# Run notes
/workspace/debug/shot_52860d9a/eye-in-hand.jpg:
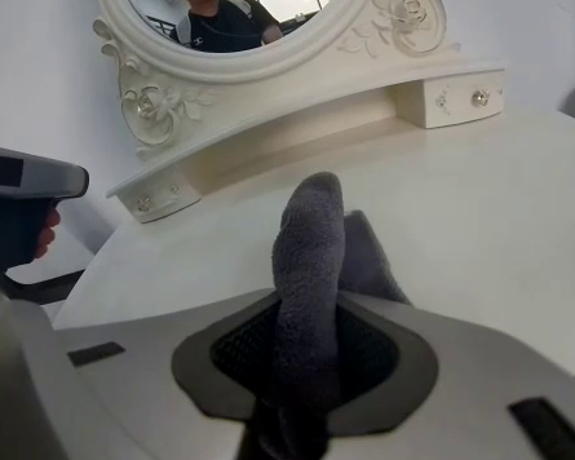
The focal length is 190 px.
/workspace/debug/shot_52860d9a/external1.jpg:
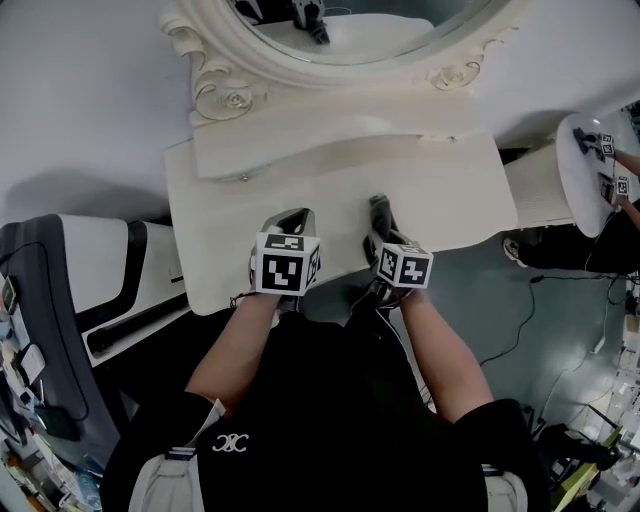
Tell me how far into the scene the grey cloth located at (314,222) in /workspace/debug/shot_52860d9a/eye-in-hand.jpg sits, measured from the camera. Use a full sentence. From the lens, the grey cloth located at (314,222) in /workspace/debug/shot_52860d9a/eye-in-hand.jpg is about 4.0 inches away.
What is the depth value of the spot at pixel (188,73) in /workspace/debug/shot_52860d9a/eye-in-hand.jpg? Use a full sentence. From the lens, the spot at pixel (188,73) in /workspace/debug/shot_52860d9a/eye-in-hand.jpg is about 10.0 inches away.
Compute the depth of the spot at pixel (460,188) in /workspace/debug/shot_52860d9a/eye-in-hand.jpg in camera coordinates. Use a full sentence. The image puts the spot at pixel (460,188) in /workspace/debug/shot_52860d9a/eye-in-hand.jpg at a depth of 5.4 inches.
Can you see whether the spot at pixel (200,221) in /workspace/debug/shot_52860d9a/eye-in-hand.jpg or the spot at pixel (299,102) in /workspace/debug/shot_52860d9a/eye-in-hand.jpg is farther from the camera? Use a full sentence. Looking at the spot at pixel (200,221) in /workspace/debug/shot_52860d9a/eye-in-hand.jpg and the spot at pixel (299,102) in /workspace/debug/shot_52860d9a/eye-in-hand.jpg, the one further back is the spot at pixel (200,221) in /workspace/debug/shot_52860d9a/eye-in-hand.jpg.
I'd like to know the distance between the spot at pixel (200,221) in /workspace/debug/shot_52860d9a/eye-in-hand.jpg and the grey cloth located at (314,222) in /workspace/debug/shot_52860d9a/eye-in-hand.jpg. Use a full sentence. As the crow flies, the spot at pixel (200,221) in /workspace/debug/shot_52860d9a/eye-in-hand.jpg to the grey cloth located at (314,222) in /workspace/debug/shot_52860d9a/eye-in-hand.jpg is 8.6 inches.
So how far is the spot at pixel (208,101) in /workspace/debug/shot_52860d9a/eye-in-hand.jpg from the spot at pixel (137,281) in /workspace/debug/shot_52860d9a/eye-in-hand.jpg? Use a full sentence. distance from the spot at pixel (208,101) in /workspace/debug/shot_52860d9a/eye-in-hand.jpg to the spot at pixel (137,281) in /workspace/debug/shot_52860d9a/eye-in-hand.jpg is roughly 12.3 inches
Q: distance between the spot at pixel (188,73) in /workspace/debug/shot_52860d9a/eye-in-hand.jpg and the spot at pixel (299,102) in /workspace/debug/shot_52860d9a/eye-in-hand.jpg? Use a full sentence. The vector from the spot at pixel (188,73) in /workspace/debug/shot_52860d9a/eye-in-hand.jpg to the spot at pixel (299,102) in /workspace/debug/shot_52860d9a/eye-in-hand.jpg has a length of 8.8 inches.
